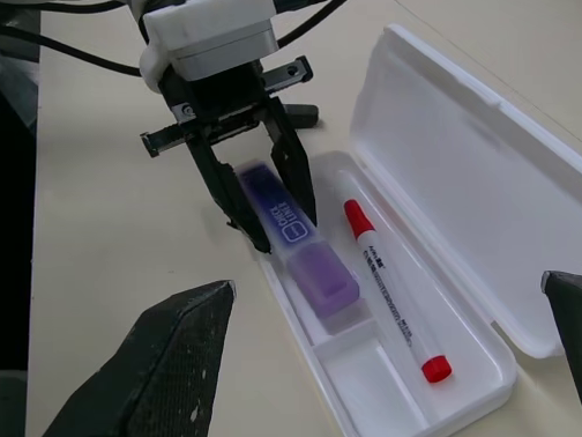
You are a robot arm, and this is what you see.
### So how far away from us is the red marker located at (427, 353) in this picture?
A: 22.6 centimeters B: 35.5 centimeters C: 55.8 centimeters
A: 22.6 centimeters

### How wide is the purple marker located at (314, 266), for grasping purposes?
A: 2.7 centimeters B: 1.3 centimeters C: 5.7 centimeters D: 0.6 centimeters
A: 2.7 centimeters

### Report the depth value at the purple marker located at (314, 266).
A: 12.0 centimeters B: 24.2 centimeters
B: 24.2 centimeters

### How far does the red marker located at (427, 353) sit from the purple marker located at (314, 266)?
A: 7.3 centimeters B: 3.5 centimeters
A: 7.3 centimeters

